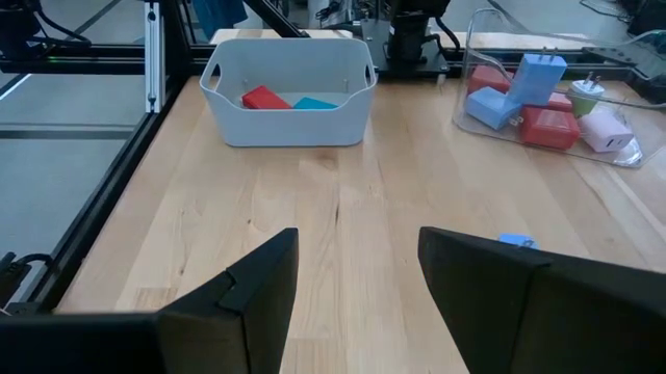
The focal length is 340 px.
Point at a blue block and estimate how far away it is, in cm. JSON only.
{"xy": [491, 108], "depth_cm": 43.6}
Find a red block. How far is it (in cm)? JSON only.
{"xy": [548, 129], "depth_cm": 41.0}
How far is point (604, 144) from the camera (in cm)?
41.3
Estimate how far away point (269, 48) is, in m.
0.453
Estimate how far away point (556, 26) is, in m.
2.902
